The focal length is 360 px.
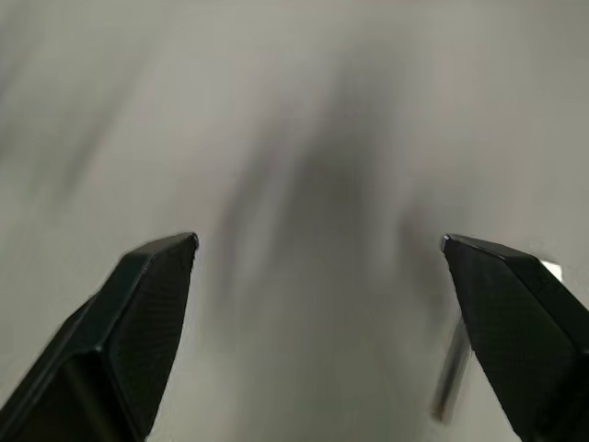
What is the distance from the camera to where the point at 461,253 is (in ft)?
0.301

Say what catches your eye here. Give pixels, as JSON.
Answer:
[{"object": "loose silver-grey hex key", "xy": [448, 378]}]

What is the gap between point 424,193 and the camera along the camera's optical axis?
0.156 metres

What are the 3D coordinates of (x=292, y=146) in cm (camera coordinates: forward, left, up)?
(18.1, -0.1, 3.6)

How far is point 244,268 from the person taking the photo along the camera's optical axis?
6.37 inches

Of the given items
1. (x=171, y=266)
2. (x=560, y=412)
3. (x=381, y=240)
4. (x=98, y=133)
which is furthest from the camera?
(x=98, y=133)

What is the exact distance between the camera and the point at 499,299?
74 mm

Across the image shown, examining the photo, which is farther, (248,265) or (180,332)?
(248,265)

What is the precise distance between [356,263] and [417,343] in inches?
1.52

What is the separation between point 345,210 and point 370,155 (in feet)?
0.097

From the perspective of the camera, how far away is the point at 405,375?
12.6cm

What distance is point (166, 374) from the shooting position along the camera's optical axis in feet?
0.251

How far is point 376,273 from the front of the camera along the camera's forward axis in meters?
0.148

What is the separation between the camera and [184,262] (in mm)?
93

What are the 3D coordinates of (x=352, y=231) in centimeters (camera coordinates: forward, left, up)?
(15.8, -2.7, -0.5)

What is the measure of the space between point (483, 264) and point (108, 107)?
8.63 inches

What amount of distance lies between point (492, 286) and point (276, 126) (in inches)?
5.38

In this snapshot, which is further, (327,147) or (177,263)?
(327,147)
